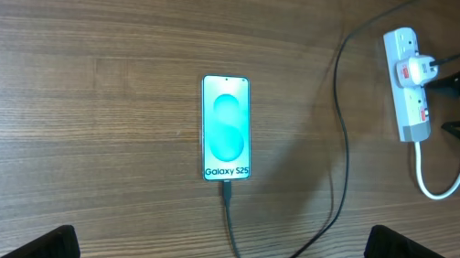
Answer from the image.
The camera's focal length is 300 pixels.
the phone at pixel column 225, row 89 measured width	70 mm
more distant of the phone at pixel column 225, row 89 / the socket at pixel column 401, row 48	The socket
Distance (the phone at pixel column 225, row 89, the socket at pixel column 401, row 48)	345 mm
the phone at pixel column 225, row 89 length estimate	145 mm
